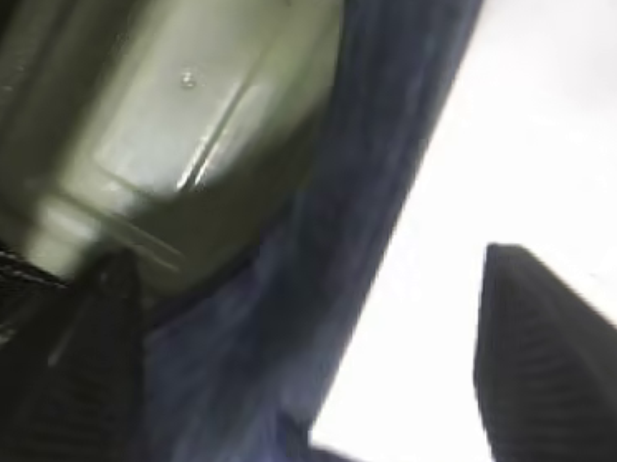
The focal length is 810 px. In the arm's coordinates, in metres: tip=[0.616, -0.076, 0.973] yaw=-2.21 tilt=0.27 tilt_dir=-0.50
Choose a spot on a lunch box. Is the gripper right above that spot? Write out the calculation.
Lunch box: at (166, 50)
Where the gripper would land: (316, 157)
Gap right in the image ≈ -0.043 m
Gap up in the image ≈ 0.031 m
Image right, in the arm's axes = (cos(yaw), sin(yaw)) = (cos(-2.21), sin(-2.21)) = (-0.597, -0.803)
Image up, in the arm's axes = (-sin(yaw), cos(yaw)) = (0.803, -0.597)
Move = gap right × image right + gap up × image up = -0.043 × (-0.597, -0.803) + 0.031 × (0.803, -0.597) = (0.051, 0.016) m
New position = tip + move = (0.616, -0.076) + (0.051, 0.016) = (0.667, -0.060) m
Distance to move = √(0.051² + 0.016²) = 0.053 m
Lined up (within 0.02 m)? 0.053 ≥ 0.02, so no
